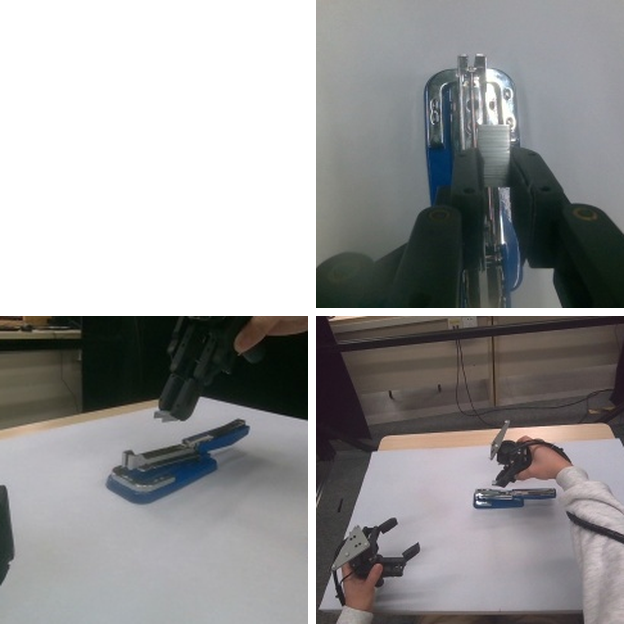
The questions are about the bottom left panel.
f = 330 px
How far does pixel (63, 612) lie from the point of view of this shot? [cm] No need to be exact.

Approximately 18 centimetres

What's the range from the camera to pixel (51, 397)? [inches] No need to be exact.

Approximately 64 inches

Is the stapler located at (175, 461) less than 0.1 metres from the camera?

No

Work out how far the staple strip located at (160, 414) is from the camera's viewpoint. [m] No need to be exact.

Approximately 0.34 metres

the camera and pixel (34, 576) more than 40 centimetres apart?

No

